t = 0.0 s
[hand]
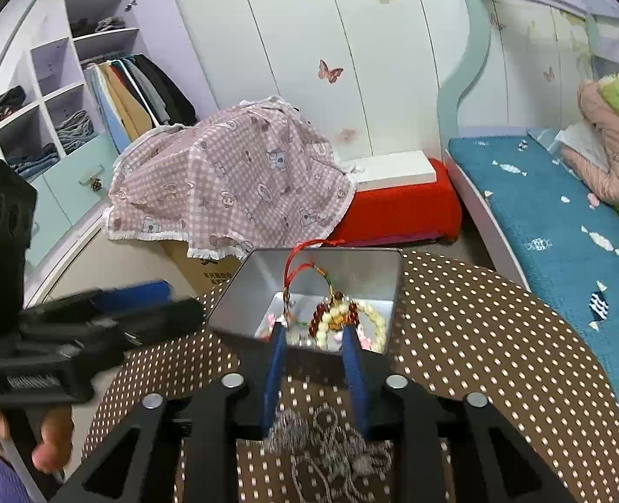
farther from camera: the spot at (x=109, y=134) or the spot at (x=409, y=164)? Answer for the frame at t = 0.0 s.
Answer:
the spot at (x=409, y=164)
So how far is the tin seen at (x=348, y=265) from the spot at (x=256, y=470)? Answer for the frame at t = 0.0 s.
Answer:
approximately 18.9 cm
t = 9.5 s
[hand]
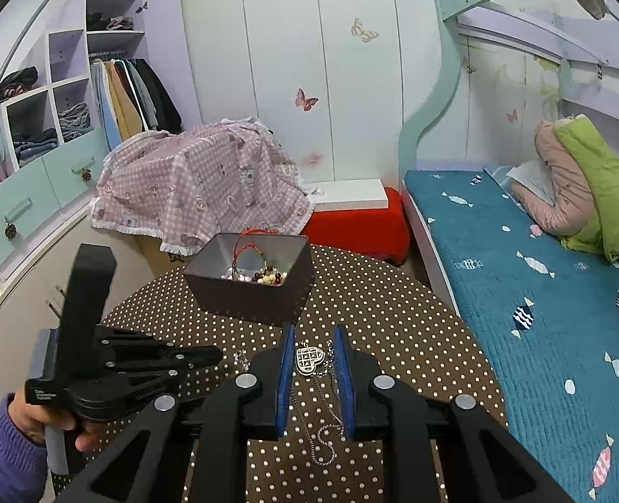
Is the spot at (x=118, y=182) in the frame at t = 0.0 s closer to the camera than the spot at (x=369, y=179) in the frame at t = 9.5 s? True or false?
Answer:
true
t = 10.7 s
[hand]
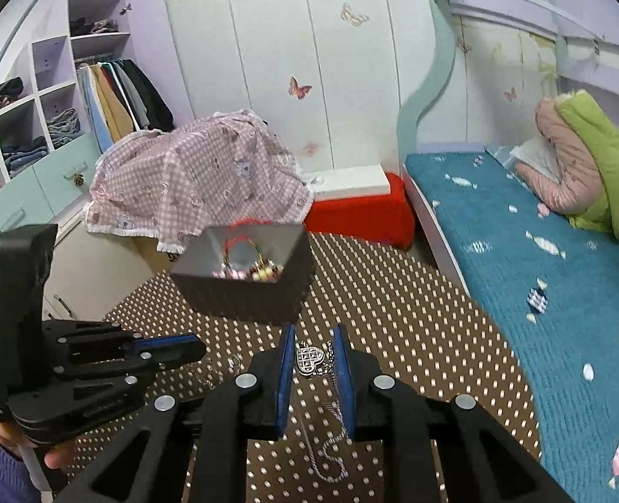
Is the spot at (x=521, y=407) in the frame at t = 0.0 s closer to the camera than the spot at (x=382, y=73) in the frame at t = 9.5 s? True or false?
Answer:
true
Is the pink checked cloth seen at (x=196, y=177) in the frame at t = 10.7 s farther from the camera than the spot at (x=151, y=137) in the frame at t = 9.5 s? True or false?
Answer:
false
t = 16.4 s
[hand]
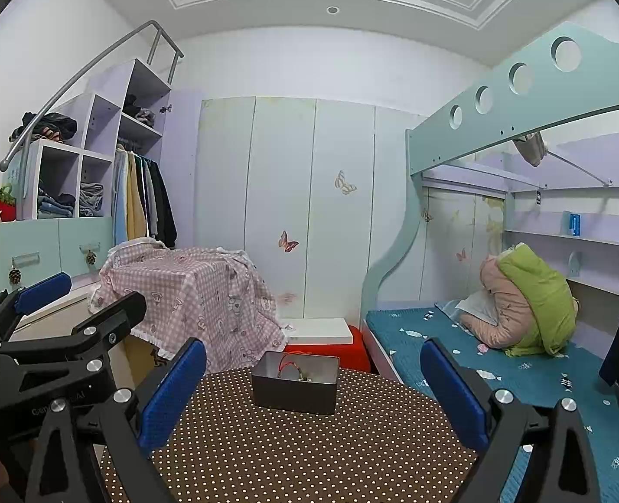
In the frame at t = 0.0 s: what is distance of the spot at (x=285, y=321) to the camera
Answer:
approximately 24.3 cm
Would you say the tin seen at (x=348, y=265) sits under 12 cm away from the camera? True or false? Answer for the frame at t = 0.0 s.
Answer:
false
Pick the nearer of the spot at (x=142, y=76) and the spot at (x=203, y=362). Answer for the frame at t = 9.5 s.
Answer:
the spot at (x=203, y=362)
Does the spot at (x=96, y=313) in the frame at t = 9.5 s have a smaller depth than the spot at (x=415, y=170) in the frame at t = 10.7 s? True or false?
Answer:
true
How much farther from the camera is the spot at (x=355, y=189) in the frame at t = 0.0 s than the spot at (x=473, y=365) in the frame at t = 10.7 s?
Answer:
95.3 cm
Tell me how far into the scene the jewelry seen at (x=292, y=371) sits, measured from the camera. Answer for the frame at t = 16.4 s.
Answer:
approximately 48.5 cm
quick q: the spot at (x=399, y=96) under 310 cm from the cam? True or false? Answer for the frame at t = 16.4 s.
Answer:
true
